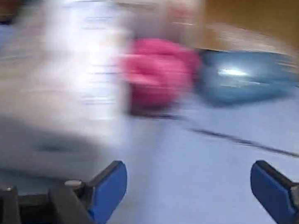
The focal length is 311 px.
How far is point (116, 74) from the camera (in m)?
0.208
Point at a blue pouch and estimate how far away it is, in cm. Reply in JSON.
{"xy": [240, 80], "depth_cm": 31.0}
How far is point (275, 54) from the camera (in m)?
0.352
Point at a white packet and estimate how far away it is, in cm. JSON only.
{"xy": [53, 76], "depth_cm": 14.5}
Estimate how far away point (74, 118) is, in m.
0.154
